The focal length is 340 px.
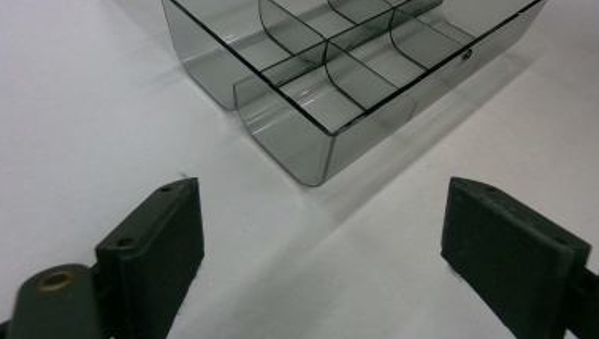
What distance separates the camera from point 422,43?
211 mm

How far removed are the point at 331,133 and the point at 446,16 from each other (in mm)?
186

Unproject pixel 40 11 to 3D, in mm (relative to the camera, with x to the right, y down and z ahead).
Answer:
(-170, -103, 222)

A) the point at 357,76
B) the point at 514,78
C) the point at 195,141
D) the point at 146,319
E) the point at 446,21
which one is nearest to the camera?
the point at 146,319

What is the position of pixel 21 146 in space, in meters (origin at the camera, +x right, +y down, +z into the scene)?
(-0.130, -0.011, 0.157)

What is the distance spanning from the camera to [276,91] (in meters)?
0.129

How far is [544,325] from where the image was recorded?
0.064 metres

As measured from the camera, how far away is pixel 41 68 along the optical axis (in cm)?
19.0

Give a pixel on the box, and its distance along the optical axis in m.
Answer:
(341, 65), 0.191 m

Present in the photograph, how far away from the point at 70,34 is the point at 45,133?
8.5 cm

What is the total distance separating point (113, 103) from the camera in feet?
0.585

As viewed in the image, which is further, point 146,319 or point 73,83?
point 73,83

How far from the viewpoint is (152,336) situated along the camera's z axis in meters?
0.068

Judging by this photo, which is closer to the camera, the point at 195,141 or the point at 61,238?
the point at 61,238

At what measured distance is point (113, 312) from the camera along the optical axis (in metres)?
0.063

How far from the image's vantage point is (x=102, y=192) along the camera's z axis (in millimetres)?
147

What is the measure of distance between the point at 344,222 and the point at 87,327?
111 mm

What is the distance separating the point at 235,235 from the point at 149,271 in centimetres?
7.6
